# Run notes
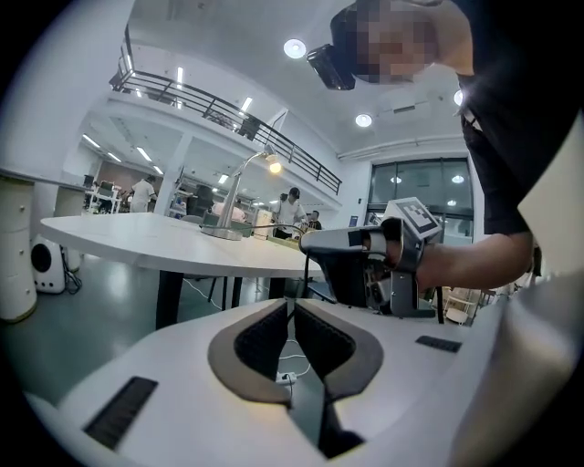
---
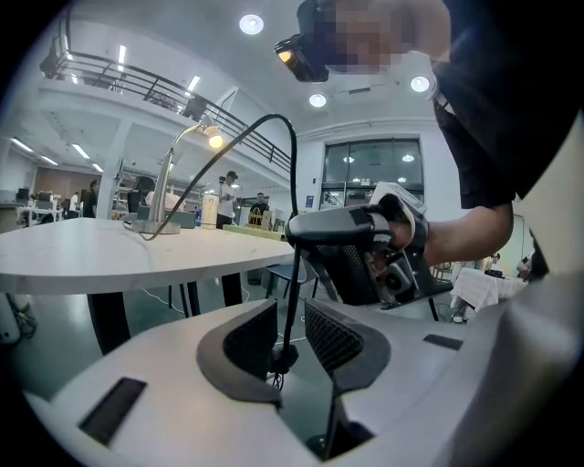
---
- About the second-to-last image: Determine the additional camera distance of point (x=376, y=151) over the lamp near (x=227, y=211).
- by 12.3 ft
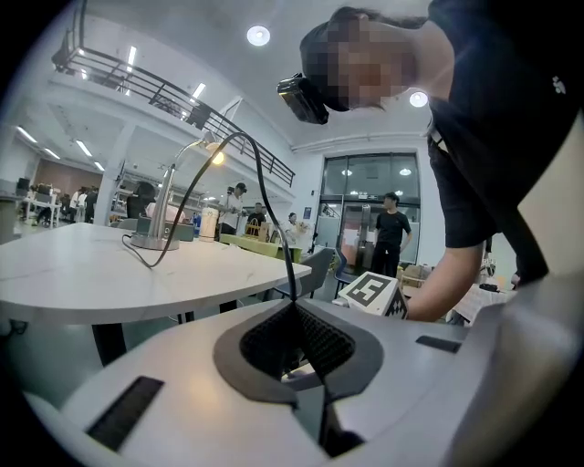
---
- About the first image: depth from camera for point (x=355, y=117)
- 12.2 ft, roughly.
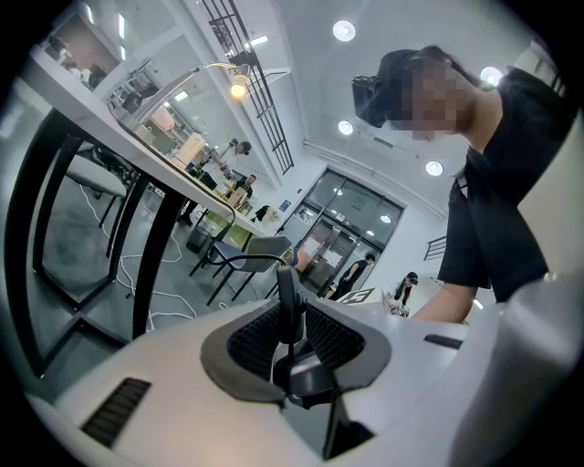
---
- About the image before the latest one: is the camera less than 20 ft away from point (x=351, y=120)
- yes
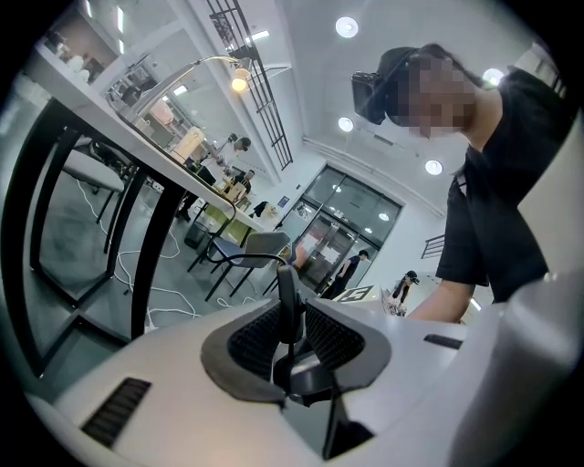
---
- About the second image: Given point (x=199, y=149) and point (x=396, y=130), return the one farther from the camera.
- Point (x=396, y=130) is further away.
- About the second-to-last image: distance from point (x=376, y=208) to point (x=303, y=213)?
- I get 9.1 ft.
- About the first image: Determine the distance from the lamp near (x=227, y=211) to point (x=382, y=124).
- It comes to 18.3 ft.
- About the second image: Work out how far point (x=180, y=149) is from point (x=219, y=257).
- 13.1 ft
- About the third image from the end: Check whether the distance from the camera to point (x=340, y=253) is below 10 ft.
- yes
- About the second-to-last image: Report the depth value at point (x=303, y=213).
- Estimated at 16.9 ft.
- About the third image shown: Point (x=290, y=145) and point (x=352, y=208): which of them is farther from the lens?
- point (x=290, y=145)
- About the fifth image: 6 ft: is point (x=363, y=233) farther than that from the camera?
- yes
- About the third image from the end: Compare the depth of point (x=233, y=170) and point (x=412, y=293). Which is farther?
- Point (x=233, y=170) is more distant.
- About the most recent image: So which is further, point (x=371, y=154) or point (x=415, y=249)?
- That's point (x=371, y=154).
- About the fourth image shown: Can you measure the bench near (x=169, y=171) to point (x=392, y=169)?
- ~19.1 ft
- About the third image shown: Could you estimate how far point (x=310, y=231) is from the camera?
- About 15.4 ft.
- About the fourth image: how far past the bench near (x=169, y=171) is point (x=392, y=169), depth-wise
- Approximately 12.8 ft.
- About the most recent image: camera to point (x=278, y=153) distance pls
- Maybe 14.8 ft.
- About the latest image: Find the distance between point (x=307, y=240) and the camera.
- 15.8 ft from the camera.
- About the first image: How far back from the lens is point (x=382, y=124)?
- It's about 11.0 ft away.
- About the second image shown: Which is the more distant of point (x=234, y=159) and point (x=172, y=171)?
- Point (x=172, y=171), by depth.
